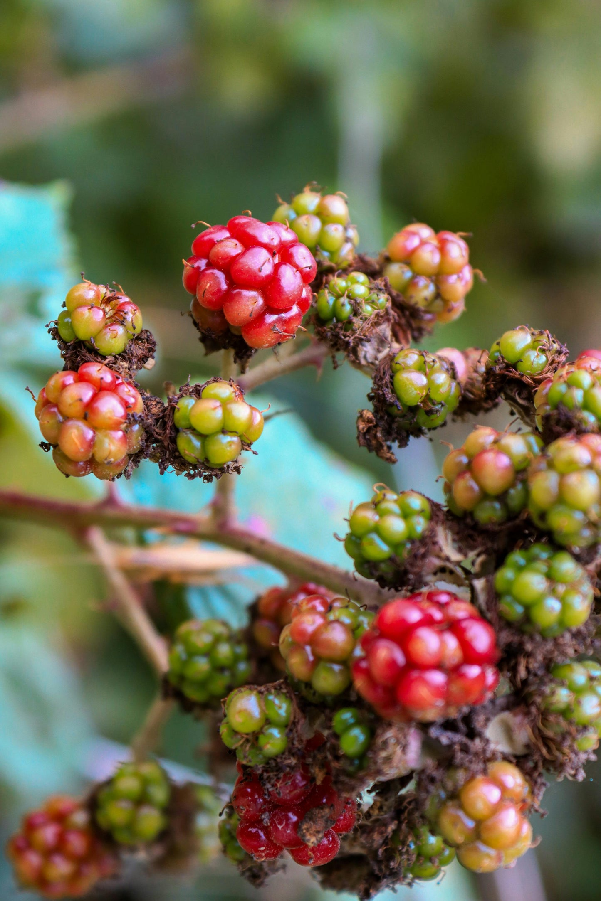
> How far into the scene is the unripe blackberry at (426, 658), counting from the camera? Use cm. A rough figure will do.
12 cm from the camera.
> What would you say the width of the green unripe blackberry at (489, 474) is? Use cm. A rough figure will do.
Something like 1 cm.
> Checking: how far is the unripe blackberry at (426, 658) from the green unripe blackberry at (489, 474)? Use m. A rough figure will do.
That's roughly 0.02 m.
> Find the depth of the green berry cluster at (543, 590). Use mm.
Around 125 mm.
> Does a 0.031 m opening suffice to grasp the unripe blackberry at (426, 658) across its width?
yes
